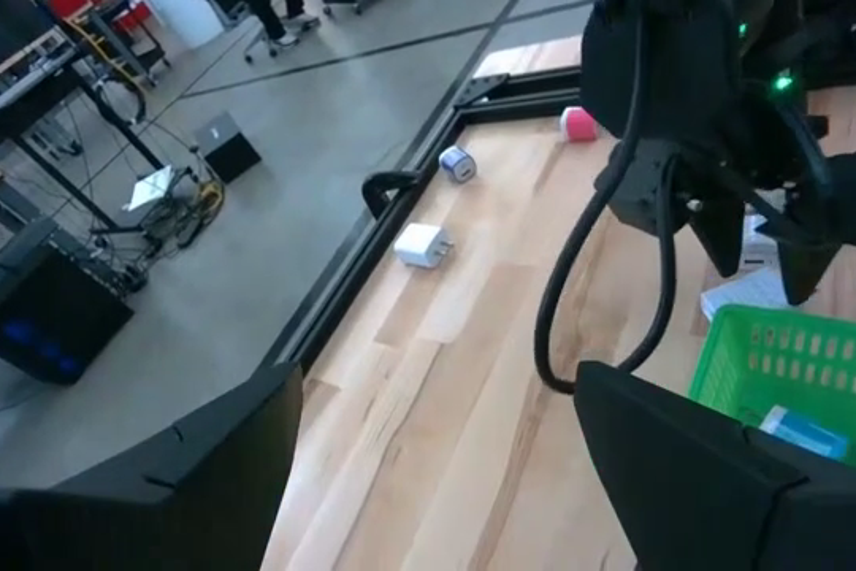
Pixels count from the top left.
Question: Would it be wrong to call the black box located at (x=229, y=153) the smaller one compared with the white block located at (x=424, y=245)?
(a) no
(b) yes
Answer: (b)

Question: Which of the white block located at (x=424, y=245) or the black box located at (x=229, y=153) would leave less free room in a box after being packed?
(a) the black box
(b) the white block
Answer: (a)

